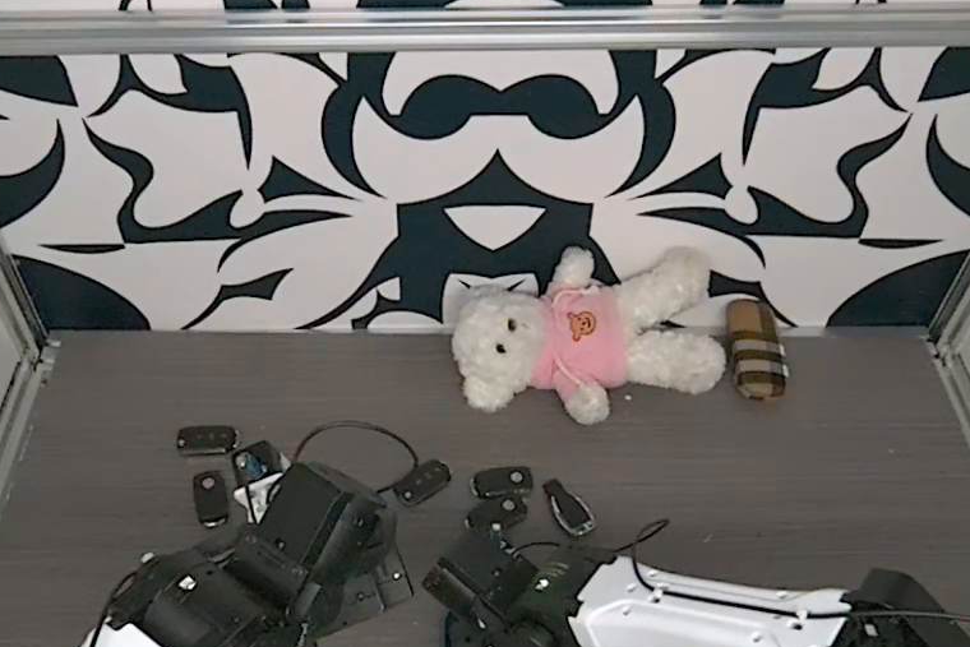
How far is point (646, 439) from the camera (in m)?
1.129
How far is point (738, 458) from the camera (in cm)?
113.9
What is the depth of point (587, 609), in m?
0.632
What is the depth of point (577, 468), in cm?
111.3
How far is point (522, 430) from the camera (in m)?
1.147
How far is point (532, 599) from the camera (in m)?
0.674
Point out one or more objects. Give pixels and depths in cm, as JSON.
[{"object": "black chrome smart key", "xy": [568, 507], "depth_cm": 105.1}, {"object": "brown plaid cylinder toy", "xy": [760, 361], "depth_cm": 115.0}, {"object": "black key fob edge", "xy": [488, 484], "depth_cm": 105.9}, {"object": "black key fob tilted", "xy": [419, 483], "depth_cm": 106.3}, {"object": "white teddy bear pink shirt", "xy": [585, 338], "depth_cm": 111.4}]
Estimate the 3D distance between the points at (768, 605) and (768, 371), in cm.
63.4
